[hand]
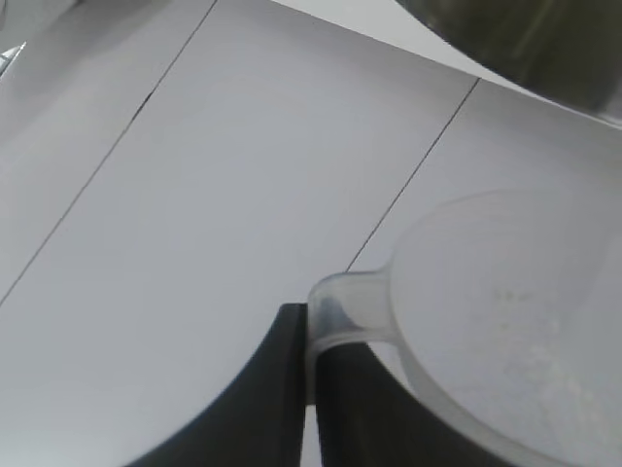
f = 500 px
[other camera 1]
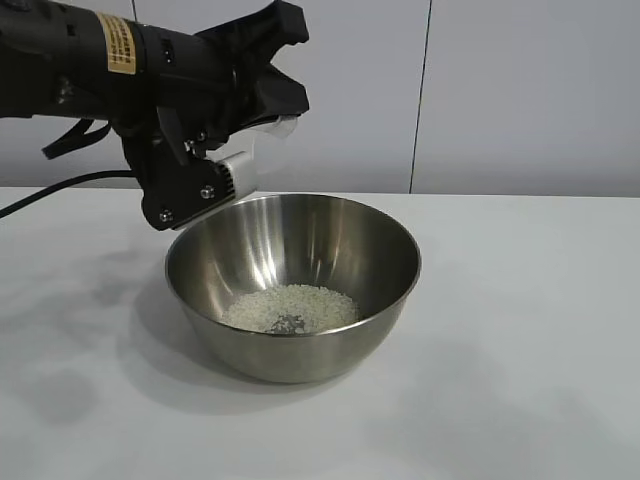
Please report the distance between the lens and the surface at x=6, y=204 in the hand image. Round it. 68 centimetres
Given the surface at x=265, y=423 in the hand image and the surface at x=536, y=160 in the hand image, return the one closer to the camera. the surface at x=265, y=423 in the hand image
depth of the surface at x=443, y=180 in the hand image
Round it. 49 centimetres
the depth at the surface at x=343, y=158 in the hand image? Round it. 54 centimetres
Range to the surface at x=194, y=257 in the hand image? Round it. 56 centimetres
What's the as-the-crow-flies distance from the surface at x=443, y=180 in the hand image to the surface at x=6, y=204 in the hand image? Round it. 57 centimetres
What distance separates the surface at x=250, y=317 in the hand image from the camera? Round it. 52 centimetres
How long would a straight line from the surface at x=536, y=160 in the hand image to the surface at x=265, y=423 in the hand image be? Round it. 45 centimetres
